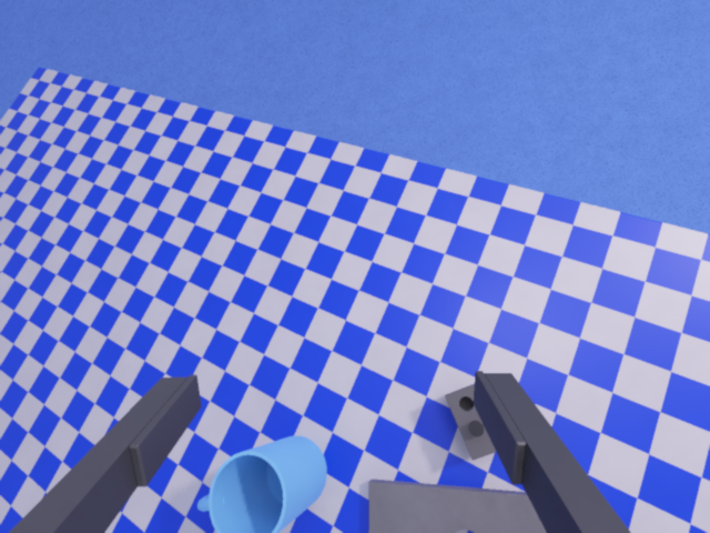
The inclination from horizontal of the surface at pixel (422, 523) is 0 deg.
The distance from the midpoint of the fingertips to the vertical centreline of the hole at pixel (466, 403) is 51 millimeters.
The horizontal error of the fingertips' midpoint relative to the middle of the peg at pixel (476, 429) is 67 millimeters.
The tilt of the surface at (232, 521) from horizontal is 90 deg.
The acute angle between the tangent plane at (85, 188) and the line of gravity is 90 deg.
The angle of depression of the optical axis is 67 deg.
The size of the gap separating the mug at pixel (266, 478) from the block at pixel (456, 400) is 154 millimeters.
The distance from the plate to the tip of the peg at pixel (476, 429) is 9 millimeters.
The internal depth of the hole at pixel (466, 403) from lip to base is 23 millimeters.
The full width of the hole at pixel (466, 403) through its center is 14 millimeters.
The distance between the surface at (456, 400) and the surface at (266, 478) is 238 millimeters.
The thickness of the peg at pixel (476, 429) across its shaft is 13 millimeters.
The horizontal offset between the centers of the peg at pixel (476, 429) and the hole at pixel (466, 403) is 23 millimeters.
